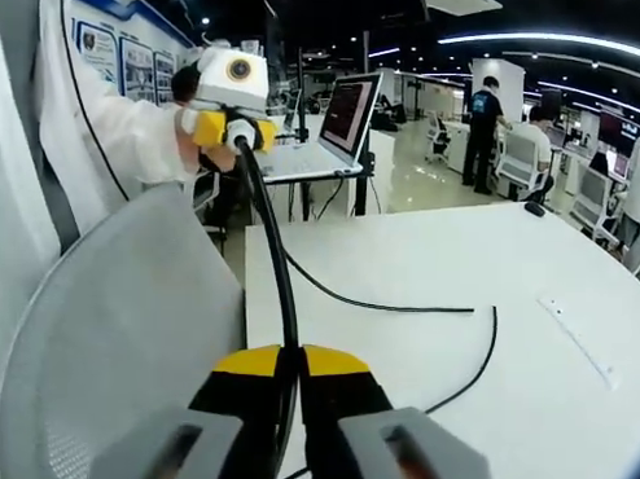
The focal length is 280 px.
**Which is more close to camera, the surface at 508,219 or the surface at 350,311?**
the surface at 350,311

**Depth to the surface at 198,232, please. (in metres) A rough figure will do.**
0.40m

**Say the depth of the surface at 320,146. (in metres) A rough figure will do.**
0.84m

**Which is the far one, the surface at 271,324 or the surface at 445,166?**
the surface at 445,166

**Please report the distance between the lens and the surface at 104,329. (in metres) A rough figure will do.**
0.18m

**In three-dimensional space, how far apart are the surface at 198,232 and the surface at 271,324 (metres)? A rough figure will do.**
0.19m

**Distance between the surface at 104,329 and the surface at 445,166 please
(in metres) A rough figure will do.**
4.68m

